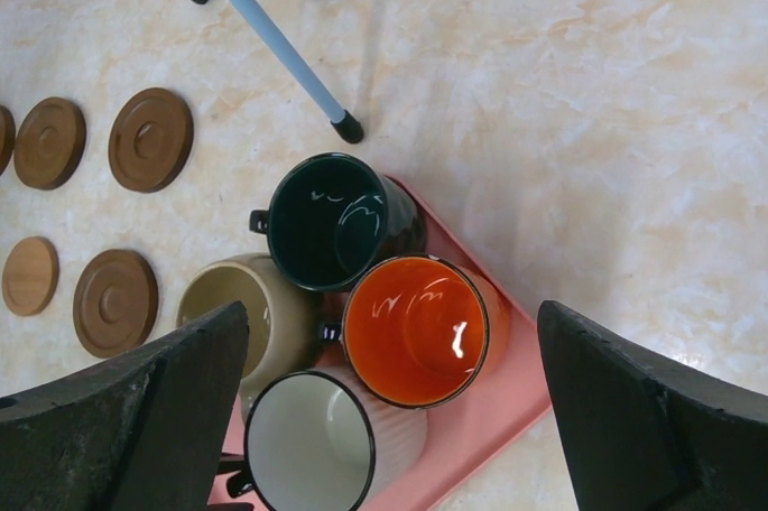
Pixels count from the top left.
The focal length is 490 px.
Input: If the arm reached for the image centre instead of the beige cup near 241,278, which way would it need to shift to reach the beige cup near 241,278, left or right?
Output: Left
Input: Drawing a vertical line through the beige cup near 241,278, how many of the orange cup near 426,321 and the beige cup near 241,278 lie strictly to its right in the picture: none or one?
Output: One
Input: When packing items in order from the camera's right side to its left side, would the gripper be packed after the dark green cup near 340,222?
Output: No
